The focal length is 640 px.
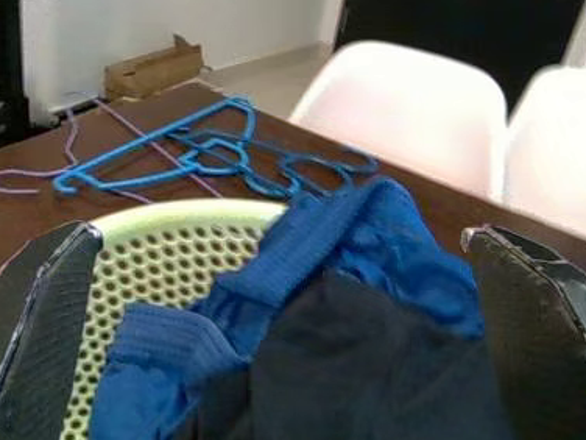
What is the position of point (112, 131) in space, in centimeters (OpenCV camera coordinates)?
(-19.7, -9.6, 67.5)

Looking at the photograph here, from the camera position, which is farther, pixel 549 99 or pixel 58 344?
pixel 549 99

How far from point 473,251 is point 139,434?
0.273m

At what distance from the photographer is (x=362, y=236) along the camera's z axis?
1.375ft

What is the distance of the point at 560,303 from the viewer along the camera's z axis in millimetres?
86

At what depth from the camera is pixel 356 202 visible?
0.404 m

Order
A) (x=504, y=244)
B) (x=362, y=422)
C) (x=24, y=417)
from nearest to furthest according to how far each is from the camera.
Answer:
(x=24, y=417), (x=504, y=244), (x=362, y=422)

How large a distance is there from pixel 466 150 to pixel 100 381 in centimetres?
61.8

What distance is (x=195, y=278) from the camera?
423 millimetres

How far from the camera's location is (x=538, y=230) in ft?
2.234

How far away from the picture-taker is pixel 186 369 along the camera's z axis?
0.360 metres

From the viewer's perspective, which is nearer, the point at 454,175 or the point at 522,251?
the point at 522,251

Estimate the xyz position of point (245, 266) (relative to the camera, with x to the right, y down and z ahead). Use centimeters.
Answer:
(-3.0, 2.8, 39.4)

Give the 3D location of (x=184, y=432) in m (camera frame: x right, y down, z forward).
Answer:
(-0.055, 0.107, 0.329)

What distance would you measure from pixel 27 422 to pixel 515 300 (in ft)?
0.227

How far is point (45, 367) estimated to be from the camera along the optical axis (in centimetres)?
8.1

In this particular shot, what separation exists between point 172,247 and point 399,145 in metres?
0.524

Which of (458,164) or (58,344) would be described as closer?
(58,344)

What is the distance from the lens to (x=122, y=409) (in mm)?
352

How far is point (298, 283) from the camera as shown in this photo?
382 millimetres

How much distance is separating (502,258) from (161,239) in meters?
0.320

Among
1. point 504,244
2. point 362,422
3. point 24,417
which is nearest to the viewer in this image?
point 24,417

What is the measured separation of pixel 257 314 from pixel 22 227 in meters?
0.235
